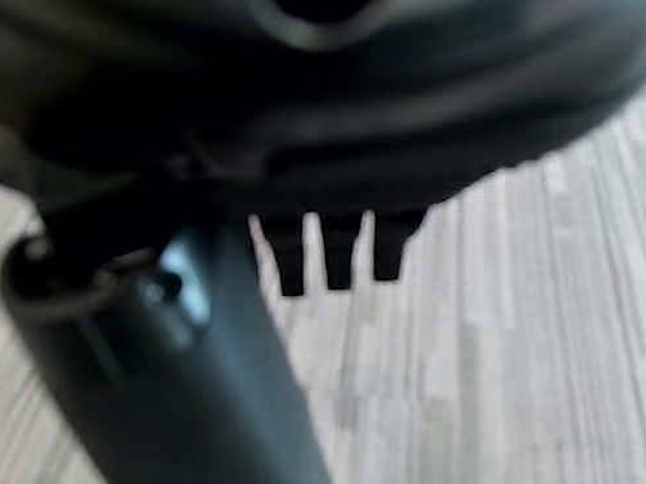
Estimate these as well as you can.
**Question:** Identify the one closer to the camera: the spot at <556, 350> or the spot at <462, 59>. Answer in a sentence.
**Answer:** Comparing the spot at <556, 350> and the spot at <462, 59>, the smaller distance from the camera belongs to the spot at <462, 59>.

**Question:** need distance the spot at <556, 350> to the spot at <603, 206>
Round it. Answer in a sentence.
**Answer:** The actual distance between the spot at <556, 350> and the spot at <603, 206> is close to 36 centimeters.

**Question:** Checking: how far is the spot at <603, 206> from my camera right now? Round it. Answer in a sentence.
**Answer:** The z-distance from the camera to the spot at <603, 206> is 79 centimeters.

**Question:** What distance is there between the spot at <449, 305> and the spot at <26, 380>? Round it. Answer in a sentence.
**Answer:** The distance separating the spot at <449, 305> and the spot at <26, 380> is roughly 64 centimeters.

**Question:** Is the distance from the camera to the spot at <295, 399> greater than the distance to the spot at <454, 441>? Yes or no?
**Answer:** no

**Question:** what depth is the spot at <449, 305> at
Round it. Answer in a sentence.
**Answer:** From where the picture was taken, the spot at <449, 305> is about 65 centimeters away.

